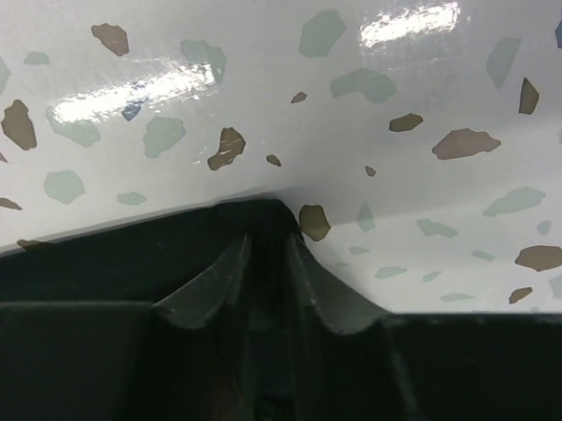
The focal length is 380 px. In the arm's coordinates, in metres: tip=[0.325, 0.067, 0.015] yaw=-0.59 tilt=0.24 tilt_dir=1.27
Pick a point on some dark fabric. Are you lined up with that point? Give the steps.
Dark fabric: at (73, 277)
Going straight down, the gripper lands at: (269, 235)
Error right in the picture: about -0.094 m
Error up in the picture: about -0.034 m
Picture right, in the arm's axes = (cos(yaw), sin(yaw)) = (cos(-0.59), sin(-0.59)) = (0.831, -0.556)
Picture up, in the arm's axes = (-sin(yaw), cos(yaw)) = (0.556, 0.831)
Move = error right * picture right + error up * picture up = -0.094 * (0.831, -0.556) + (-0.034) * (0.556, 0.831) = (-0.097, 0.024) m
New position = tip + move = (0.325, 0.067) + (-0.097, 0.024) = (0.228, 0.091) m
Distance to move = sqrt((-0.097)^2 + 0.024^2) = 0.100 m
Lined up (within 0.02 m)? 0.100 >= 0.02, so no
